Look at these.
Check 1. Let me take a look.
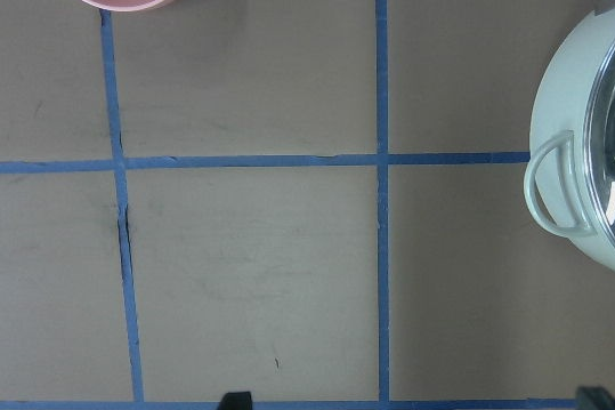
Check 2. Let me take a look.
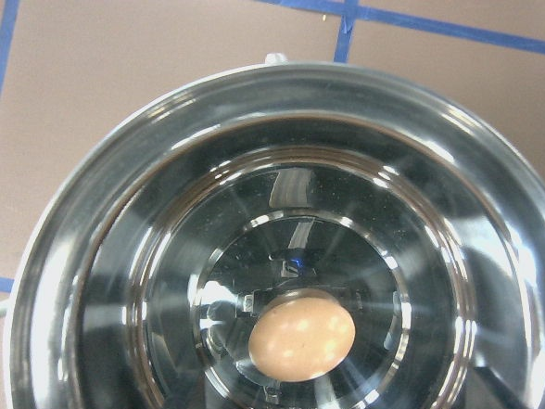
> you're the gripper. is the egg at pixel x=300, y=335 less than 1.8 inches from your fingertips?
nope
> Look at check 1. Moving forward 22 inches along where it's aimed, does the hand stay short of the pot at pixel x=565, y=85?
nope
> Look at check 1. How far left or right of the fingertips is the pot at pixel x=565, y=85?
5.0 inches right
